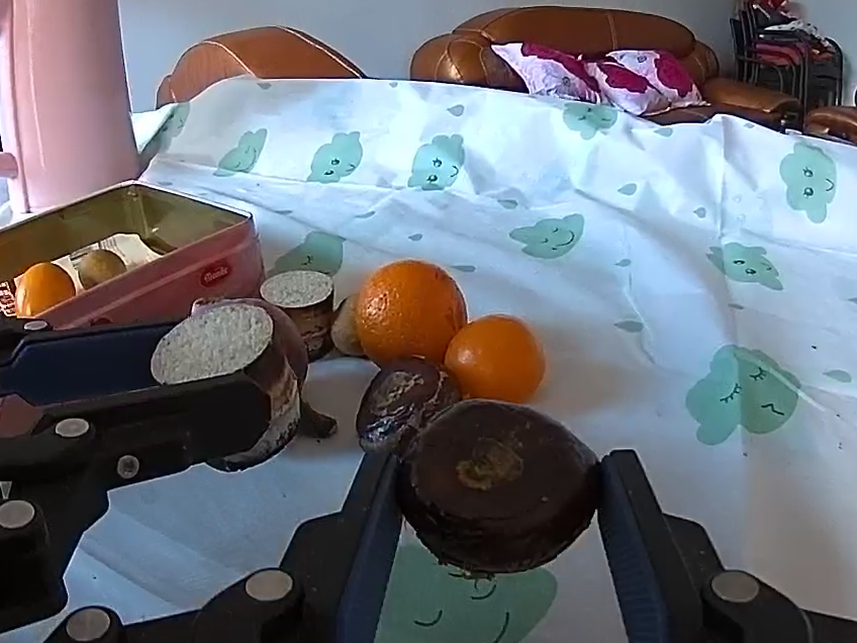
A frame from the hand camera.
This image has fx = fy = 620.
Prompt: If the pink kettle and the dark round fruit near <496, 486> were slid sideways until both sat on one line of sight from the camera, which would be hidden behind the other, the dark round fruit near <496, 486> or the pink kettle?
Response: the pink kettle

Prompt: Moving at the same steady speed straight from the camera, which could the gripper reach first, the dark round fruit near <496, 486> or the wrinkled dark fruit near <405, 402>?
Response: the dark round fruit

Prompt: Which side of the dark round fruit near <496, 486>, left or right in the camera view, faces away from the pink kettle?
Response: right

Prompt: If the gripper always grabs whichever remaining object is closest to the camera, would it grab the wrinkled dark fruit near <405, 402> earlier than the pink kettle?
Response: yes

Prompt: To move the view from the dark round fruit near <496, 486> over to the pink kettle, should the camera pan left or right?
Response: left

